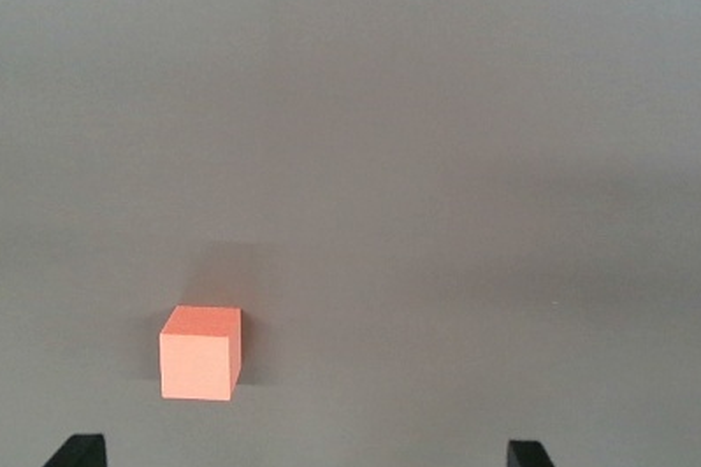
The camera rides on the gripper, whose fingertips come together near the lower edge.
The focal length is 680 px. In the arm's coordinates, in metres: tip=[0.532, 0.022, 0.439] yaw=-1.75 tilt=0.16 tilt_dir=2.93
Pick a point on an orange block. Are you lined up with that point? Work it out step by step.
Orange block: at (199, 353)
Going straight down, the gripper lands at: (342, 134)
Offset right in the image ≈ -0.125 m
Offset up in the image ≈ -0.181 m
Image right, in the arm's axes = (cos(yaw), sin(yaw)) = (cos(-1.75), sin(-1.75)) = (-0.178, -0.984)
Image up, in the arm's axes = (-sin(yaw), cos(yaw)) = (0.984, -0.178)
Move = offset right × image right + offset up × image up = -0.125 × (-0.178, -0.984) + (-0.181) × (0.984, -0.178) = (-0.156, 0.155) m
New position = tip + move = (0.532, 0.022) + (-0.156, 0.155) = (0.376, 0.177) m
Distance to move = √((-0.156)² + 0.155²) = 0.220 m
Lined up (within 0.02 m)? 0.220 ≥ 0.02, so no
